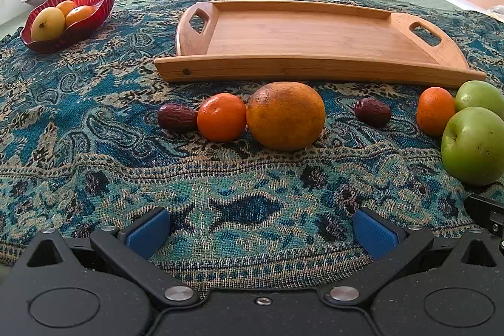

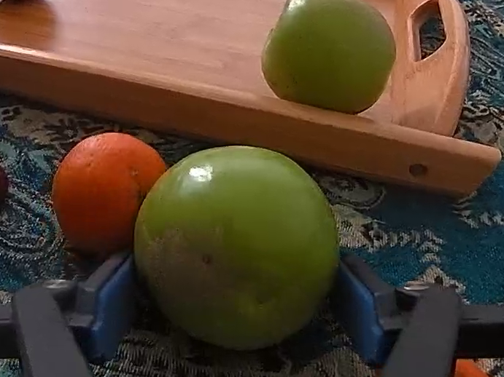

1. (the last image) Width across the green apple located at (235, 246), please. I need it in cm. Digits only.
4.5
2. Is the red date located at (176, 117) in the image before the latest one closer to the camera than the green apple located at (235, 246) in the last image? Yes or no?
no
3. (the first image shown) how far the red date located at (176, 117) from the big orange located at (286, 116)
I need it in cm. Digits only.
7.9
